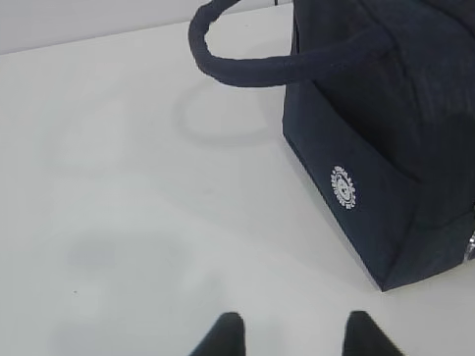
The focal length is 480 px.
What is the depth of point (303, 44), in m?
0.37
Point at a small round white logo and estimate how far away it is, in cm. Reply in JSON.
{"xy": [343, 186], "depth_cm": 38.0}
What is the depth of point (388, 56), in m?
0.28
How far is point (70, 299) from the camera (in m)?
0.40
